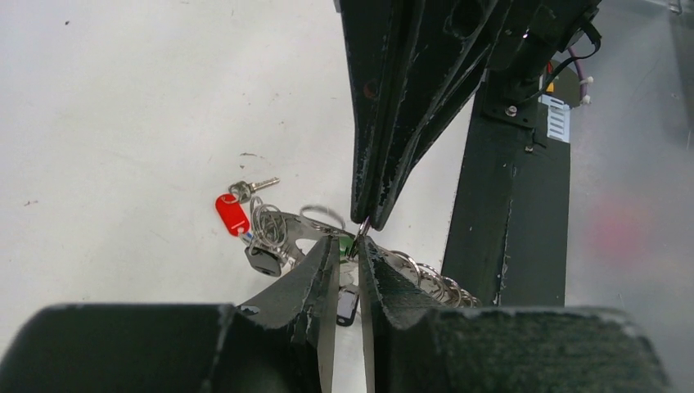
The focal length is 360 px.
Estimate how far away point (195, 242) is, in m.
0.350
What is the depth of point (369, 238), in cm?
13.9
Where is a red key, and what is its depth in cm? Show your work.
Position in the image: (230, 209)
Edges: (222, 194), (241, 233)
Span in pixels = √((241 − 222)² + (233 − 194)²) = 43 px
True span ≈ 4.6 cm
Distance from the camera = focal length × true span ÷ span in pixels = 360 × 4.6 ÷ 43 = 38.5 cm
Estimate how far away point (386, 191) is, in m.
0.131
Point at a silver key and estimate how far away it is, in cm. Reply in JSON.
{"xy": [241, 188], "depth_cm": 37.6}
